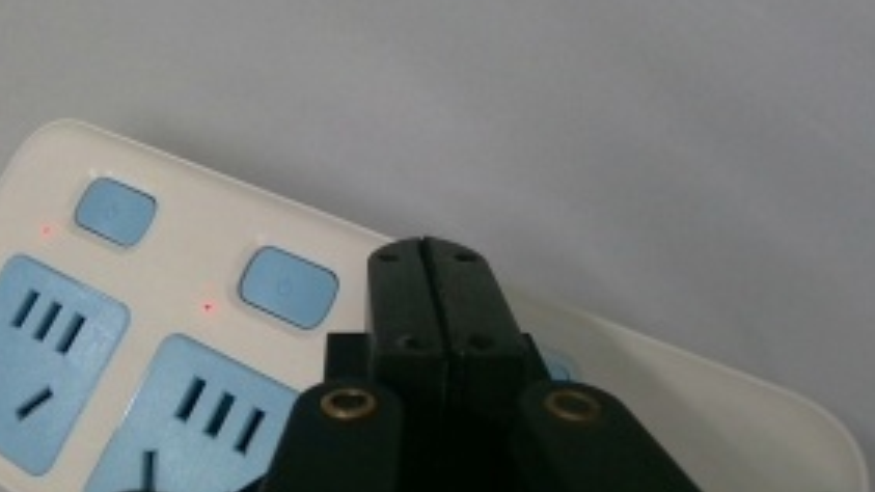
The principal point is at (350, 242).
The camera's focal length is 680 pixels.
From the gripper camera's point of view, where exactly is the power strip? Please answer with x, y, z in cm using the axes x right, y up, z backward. (-4.5, -2.0, -12.6)
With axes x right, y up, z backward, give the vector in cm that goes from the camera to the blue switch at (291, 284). (-1.1, -0.8, -12.2)
